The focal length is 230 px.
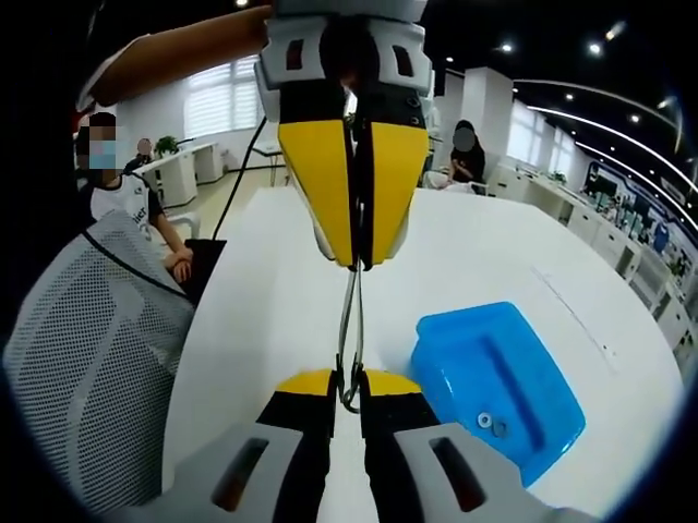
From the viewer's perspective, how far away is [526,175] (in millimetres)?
2210

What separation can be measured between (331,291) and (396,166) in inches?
9.05

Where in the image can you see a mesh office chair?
(87,339)

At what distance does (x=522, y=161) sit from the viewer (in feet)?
11.841

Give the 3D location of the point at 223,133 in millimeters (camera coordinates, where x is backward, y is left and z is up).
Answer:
(-3306, 2415, 2502)

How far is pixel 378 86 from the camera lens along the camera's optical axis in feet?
0.213

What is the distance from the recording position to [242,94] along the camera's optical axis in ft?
9.755

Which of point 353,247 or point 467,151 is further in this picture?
point 467,151

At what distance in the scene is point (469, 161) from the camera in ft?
6.181

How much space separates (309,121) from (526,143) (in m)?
5.684

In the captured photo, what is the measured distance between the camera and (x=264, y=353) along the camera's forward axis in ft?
0.661

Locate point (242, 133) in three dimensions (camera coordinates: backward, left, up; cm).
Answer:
(-340.1, 201.5, 246.2)

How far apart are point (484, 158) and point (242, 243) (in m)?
2.303

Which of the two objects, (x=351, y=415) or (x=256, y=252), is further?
(x=256, y=252)

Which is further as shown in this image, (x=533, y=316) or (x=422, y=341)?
(x=533, y=316)

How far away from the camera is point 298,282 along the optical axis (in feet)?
0.959

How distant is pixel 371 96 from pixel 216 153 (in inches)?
173.36

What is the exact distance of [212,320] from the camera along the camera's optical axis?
0.224m
